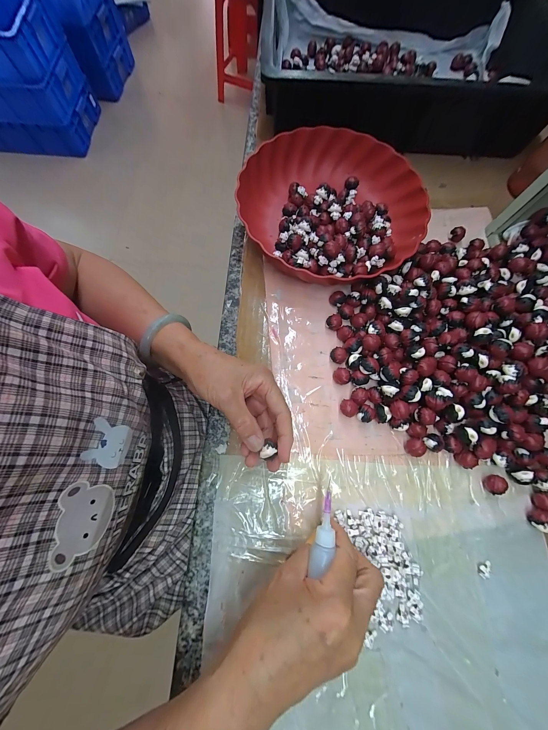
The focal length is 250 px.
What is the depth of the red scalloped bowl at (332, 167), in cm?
33.9
